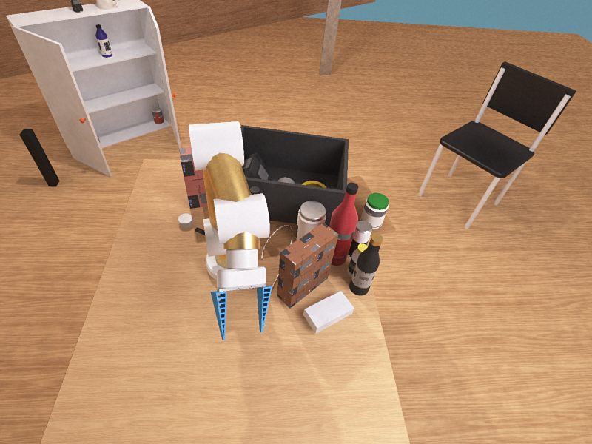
(1) For this image, determine the depth of the point at (442, 208). Measure in cm. Roughly is fine.
Solution: 247
(2) What's the depth of the bottle located at (344, 224) in this frame, in cm? Roughly is fine.
Solution: 100
(3) What's the distance to the box located at (328, 311) from the camera position, in cm? Roughly is fine.
Solution: 99
(4) Find the depth of the point at (185, 140). Measure in cm. Roughly is fine.
Solution: 277
